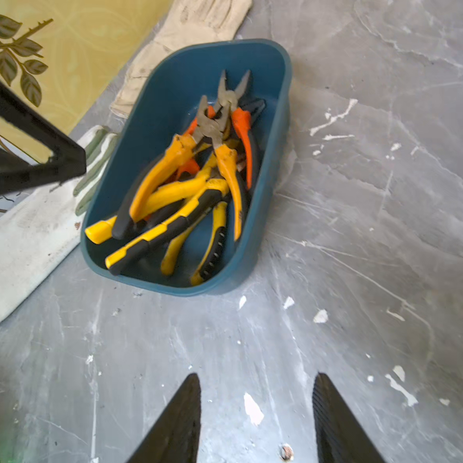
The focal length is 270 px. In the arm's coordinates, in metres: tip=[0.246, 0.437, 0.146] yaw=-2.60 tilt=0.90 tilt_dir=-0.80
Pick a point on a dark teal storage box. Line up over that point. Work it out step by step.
Dark teal storage box: pixel (184, 77)
Where the gripper would land: (299, 373)
Gap right in the image ≈ -0.107 m
Gap up in the image ≈ 0.288 m
Image right, in the arm's axes = (cos(yaw), sin(yaw)) = (cos(-2.60), sin(-2.60)) = (-0.857, -0.516)
Image up, in the arm's axes = (-sin(yaw), cos(yaw)) = (0.516, -0.857)
Move = gap right × image right + gap up × image up = -0.107 × (-0.857, -0.516) + 0.288 × (0.516, -0.857) = (0.240, -0.192) m
Target = tip + move = (0.246, 0.437) + (0.240, -0.192) = (0.486, 0.245) m
Distance to move = √(0.240² + (-0.192)²) = 0.307 m
Lined up before moving (within 0.02 m)? 0.307 ≥ 0.02, so no
